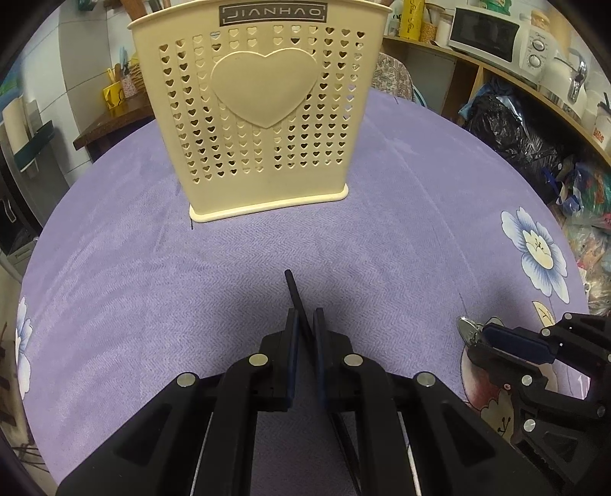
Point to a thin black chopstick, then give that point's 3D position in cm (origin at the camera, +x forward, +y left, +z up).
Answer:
(291,286), at (14.1, 0.9, -1.8)

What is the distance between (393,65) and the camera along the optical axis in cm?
54.3

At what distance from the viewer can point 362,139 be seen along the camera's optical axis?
25.7 cm

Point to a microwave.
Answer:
[485, 34]

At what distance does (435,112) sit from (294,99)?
1140 millimetres

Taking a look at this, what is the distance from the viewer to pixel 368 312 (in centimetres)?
13.4

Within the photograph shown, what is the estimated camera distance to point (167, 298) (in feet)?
0.427

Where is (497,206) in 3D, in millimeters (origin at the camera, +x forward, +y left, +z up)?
(210, -233, 61)

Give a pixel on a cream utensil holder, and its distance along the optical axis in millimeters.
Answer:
(264, 114), 114 millimeters

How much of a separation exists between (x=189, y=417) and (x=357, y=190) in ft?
0.654

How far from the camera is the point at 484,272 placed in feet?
0.505

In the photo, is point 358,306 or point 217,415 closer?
point 217,415

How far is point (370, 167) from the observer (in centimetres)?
22.2

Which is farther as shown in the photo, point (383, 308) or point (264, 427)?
point (383, 308)

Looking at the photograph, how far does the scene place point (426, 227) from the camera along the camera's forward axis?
0.178 meters

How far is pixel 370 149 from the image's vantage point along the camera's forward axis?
0.245 metres

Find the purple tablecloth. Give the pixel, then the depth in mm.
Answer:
(114, 248), 148 mm

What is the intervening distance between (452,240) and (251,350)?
17.5cm

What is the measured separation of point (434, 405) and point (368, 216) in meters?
0.149

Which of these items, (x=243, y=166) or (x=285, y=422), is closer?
(x=285, y=422)

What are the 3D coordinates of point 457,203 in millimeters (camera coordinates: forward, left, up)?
(202, -156, 54)
